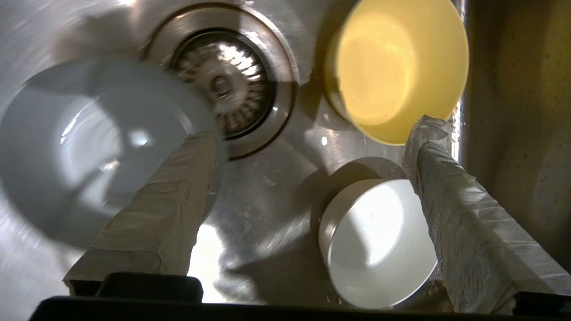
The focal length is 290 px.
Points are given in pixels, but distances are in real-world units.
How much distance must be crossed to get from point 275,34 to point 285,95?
47mm

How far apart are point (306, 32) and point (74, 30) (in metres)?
0.161

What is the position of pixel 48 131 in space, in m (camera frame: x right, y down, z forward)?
(-0.148, -0.019, 0.176)

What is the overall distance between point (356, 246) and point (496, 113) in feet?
0.575

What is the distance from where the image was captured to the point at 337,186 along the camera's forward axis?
0.859 feet

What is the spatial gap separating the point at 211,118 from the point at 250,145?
0.038 metres

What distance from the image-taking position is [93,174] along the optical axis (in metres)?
0.193

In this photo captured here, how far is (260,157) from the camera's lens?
0.239 metres

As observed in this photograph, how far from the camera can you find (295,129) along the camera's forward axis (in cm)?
24.5

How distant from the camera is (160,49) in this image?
19.9cm

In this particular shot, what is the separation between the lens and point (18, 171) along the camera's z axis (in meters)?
0.166

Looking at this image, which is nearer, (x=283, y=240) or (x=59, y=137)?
(x=59, y=137)

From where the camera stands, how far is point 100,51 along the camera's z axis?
7.39 inches

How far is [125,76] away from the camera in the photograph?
7.25 inches

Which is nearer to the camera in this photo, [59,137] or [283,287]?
[59,137]

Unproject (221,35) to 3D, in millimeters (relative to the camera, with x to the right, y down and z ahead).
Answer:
(-48, -93, 211)

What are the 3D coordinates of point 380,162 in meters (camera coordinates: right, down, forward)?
(0.087, 0.001, 0.269)

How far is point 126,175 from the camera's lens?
0.200m

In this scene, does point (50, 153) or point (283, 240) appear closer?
point (50, 153)

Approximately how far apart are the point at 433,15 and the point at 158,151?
23.4 cm

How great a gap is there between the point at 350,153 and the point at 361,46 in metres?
0.092
